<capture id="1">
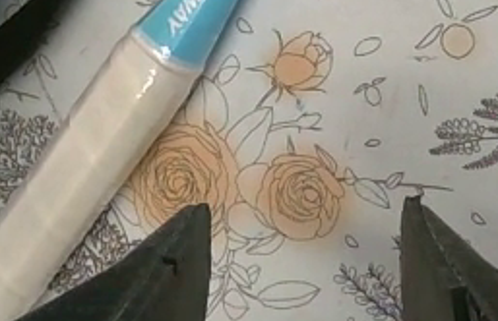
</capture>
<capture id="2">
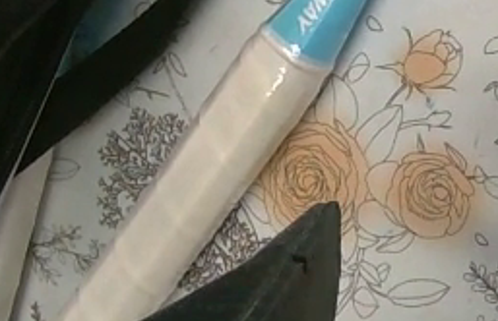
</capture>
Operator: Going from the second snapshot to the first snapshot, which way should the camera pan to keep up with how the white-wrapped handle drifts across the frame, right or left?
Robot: left
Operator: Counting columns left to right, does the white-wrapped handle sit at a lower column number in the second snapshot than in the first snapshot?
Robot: no
